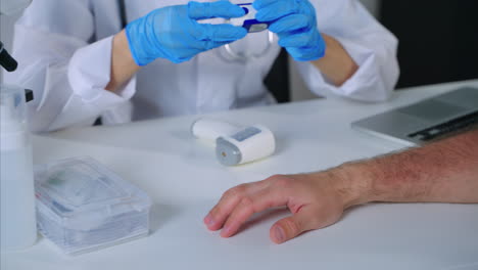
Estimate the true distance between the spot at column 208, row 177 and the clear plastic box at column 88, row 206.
~219 millimeters.
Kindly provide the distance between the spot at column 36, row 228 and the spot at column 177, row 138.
~340 millimeters.
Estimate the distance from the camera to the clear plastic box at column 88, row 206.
~1049 millimeters.
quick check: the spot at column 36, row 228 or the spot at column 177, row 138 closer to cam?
The spot at column 36, row 228.
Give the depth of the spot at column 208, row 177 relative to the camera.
~1224 millimeters.
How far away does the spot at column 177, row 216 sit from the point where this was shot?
~1128 millimeters.
